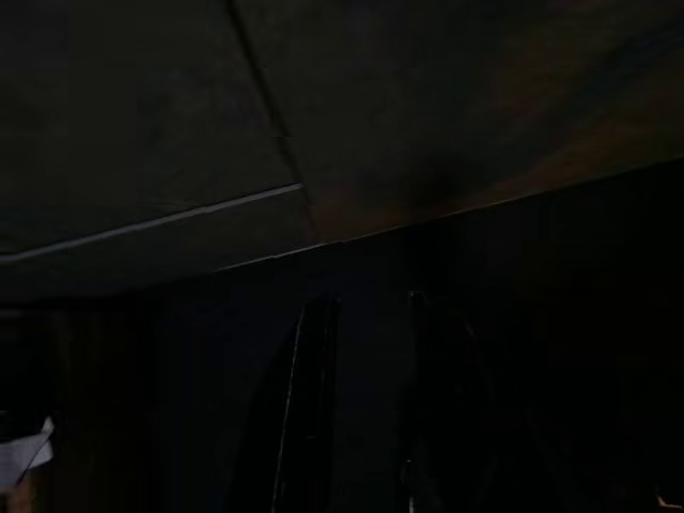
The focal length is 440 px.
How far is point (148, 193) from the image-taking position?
0.304 meters

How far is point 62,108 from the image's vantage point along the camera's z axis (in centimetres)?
20.1

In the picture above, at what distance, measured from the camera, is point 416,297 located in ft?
0.349

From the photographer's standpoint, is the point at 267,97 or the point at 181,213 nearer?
the point at 267,97

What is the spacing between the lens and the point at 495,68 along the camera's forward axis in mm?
238

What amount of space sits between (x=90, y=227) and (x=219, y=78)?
8.01 inches

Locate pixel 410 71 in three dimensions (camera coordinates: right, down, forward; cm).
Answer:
(3.5, -9.5, 22.5)

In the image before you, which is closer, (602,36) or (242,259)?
(602,36)

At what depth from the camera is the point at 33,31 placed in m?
0.158

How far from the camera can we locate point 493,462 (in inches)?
2.50

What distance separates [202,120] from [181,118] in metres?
0.011

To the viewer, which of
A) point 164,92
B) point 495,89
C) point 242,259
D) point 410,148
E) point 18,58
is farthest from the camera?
point 242,259

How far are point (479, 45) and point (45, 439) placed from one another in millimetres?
570

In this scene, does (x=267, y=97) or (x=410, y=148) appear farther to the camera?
(x=410, y=148)

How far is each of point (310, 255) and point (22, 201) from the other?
426mm

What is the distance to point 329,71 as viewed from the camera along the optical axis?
0.699 ft

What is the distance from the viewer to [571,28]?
0.216 m

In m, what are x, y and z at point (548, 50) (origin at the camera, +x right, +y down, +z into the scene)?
(0.110, -0.109, 0.231)

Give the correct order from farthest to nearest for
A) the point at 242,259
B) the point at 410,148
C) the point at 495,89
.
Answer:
the point at 242,259, the point at 410,148, the point at 495,89

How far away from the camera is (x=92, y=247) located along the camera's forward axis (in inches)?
15.02

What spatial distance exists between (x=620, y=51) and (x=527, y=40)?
0.234ft

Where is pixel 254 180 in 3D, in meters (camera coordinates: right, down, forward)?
(-0.065, -0.055, 0.320)

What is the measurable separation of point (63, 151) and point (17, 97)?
47mm
